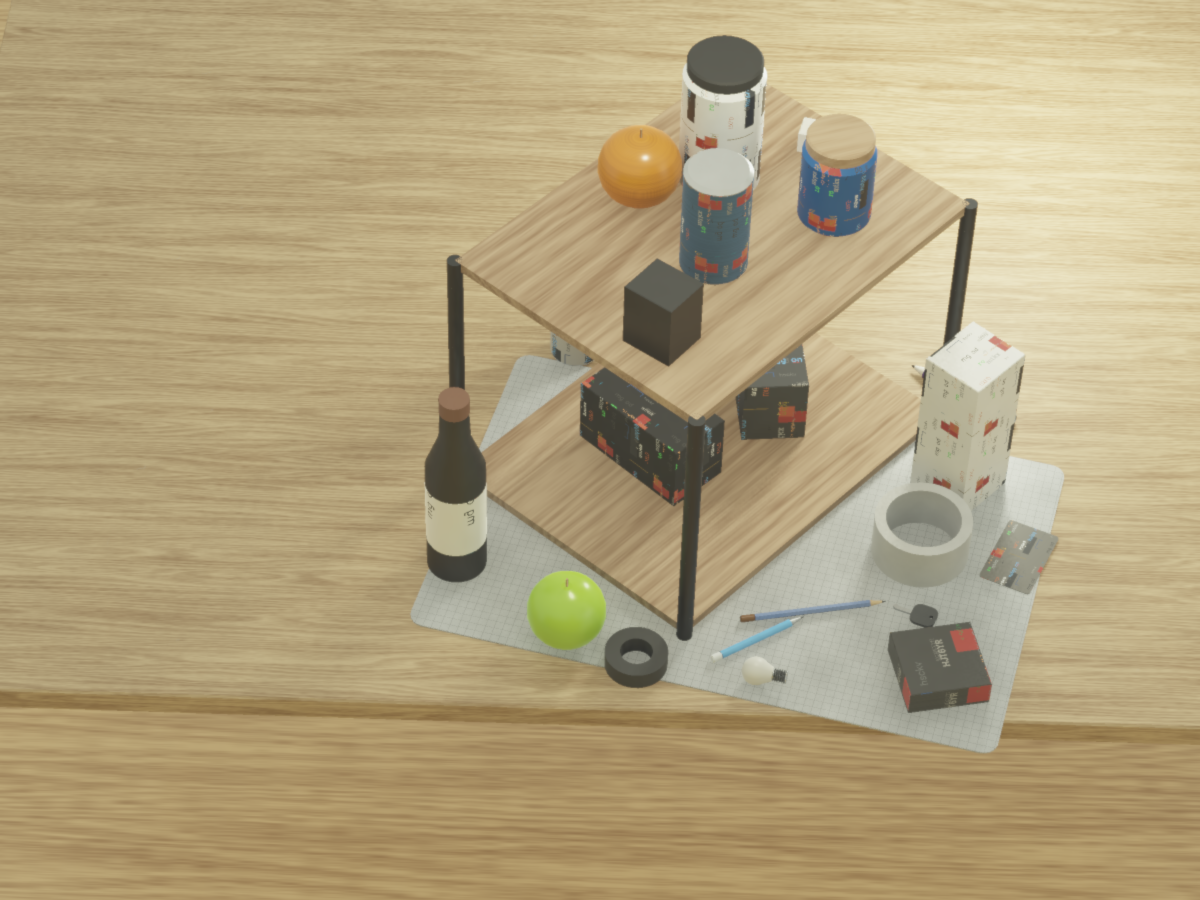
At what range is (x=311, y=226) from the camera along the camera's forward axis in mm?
3643

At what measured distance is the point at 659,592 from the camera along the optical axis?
3270 mm

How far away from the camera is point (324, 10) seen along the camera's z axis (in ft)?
12.795

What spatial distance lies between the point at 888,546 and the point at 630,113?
742 mm

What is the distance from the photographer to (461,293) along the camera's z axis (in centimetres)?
319.1

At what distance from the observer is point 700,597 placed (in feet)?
10.718

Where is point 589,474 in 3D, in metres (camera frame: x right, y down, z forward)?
(-0.011, 0.025, 3.378)

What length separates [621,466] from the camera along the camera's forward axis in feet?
11.102

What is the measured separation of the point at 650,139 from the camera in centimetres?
317.8

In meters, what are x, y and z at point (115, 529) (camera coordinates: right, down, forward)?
(-0.487, 0.080, 3.330)

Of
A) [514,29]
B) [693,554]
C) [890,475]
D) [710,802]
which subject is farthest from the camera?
[710,802]

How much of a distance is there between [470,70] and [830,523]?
79.9 cm

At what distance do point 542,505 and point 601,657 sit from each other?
7.85 inches

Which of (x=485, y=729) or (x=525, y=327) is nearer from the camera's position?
(x=525, y=327)

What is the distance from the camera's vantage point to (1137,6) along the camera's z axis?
12.908 feet

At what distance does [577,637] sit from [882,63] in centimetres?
97.9

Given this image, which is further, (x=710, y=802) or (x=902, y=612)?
(x=710, y=802)

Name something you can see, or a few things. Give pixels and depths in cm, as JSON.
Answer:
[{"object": "box", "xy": [644, 435], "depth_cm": 331.9}, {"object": "jar", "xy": [723, 99], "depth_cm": 312.9}]
